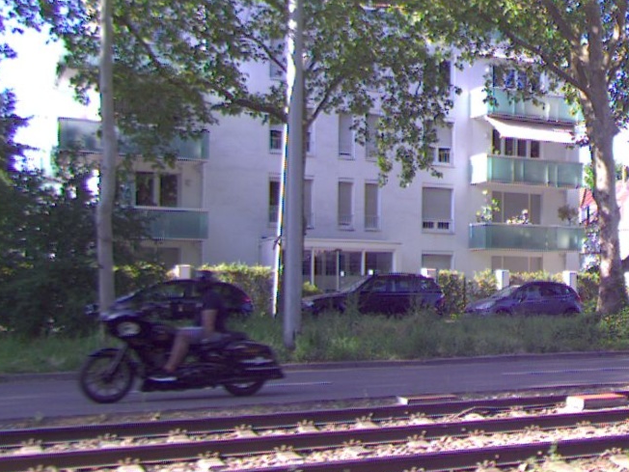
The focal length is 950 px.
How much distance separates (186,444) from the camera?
9700 millimetres

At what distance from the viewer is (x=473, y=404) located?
11.1m

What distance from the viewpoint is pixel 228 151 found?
132ft

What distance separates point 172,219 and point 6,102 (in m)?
6.71

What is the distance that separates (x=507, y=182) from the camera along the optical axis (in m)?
43.9

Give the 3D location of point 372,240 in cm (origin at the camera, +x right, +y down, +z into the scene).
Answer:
(244, 20, 3995)

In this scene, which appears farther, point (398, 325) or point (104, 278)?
point (398, 325)

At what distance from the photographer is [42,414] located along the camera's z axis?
37.4 feet

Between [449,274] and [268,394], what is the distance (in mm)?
25719

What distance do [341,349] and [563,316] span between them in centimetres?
1339

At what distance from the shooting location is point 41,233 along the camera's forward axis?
21228 millimetres

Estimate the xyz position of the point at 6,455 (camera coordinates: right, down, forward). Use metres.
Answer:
(-2.66, 1.90, 9.51)

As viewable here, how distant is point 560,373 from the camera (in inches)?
584

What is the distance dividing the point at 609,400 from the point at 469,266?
1277 inches

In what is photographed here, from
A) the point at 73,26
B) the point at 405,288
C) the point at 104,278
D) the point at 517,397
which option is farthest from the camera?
the point at 73,26

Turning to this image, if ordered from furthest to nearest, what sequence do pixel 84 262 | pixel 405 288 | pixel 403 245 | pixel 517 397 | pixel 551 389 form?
pixel 403 245 → pixel 405 288 → pixel 84 262 → pixel 551 389 → pixel 517 397

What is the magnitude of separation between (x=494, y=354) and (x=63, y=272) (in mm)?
9028

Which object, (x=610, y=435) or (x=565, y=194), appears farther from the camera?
(x=565, y=194)

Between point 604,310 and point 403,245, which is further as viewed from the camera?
point 403,245

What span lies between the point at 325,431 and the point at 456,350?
10811 mm

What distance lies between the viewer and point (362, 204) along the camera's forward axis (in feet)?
138

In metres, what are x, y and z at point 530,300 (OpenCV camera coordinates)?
(6.55, 1.89, 28.81)

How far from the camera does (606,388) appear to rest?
12.5 m
